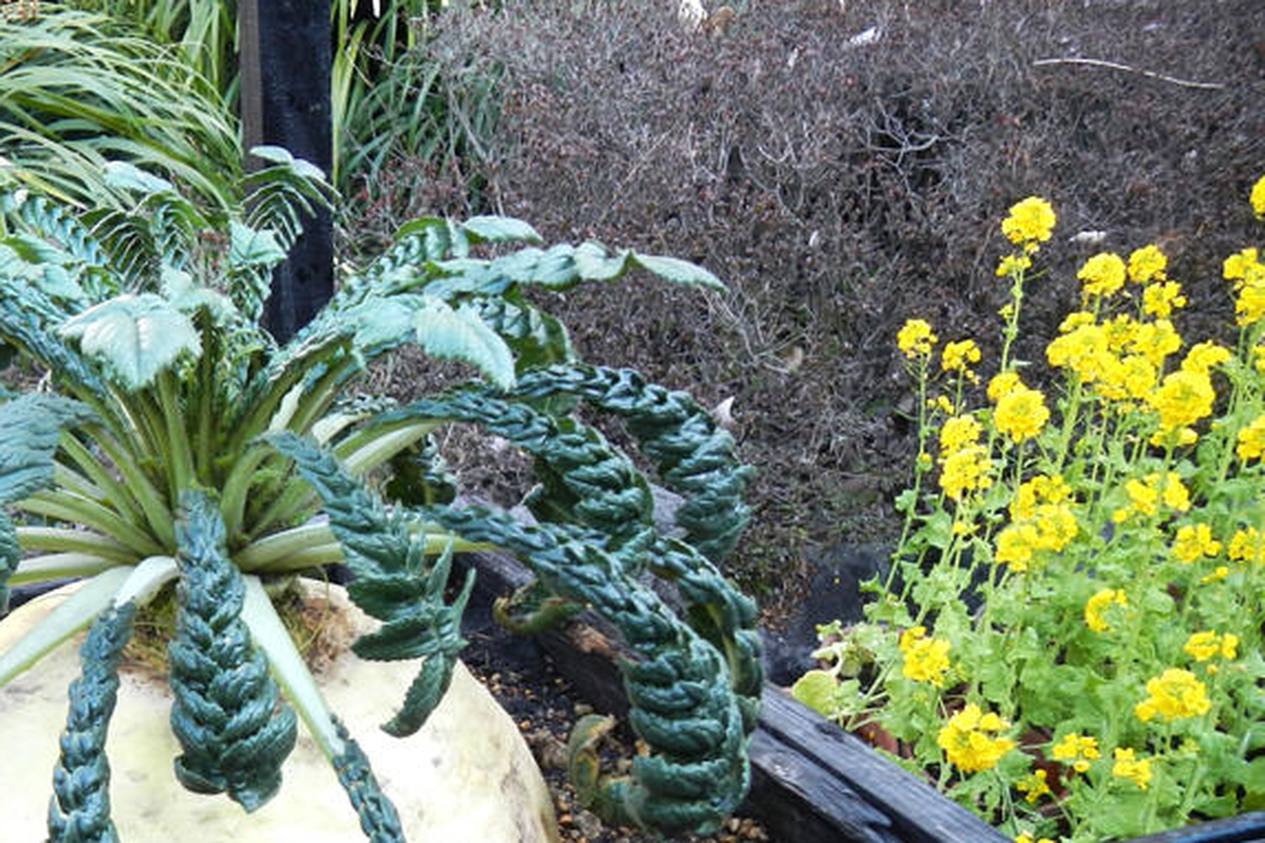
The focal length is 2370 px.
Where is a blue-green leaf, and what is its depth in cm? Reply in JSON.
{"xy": [135, 336], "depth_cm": 122.9}
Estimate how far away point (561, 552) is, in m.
1.364
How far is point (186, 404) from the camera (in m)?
1.444
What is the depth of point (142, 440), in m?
1.450
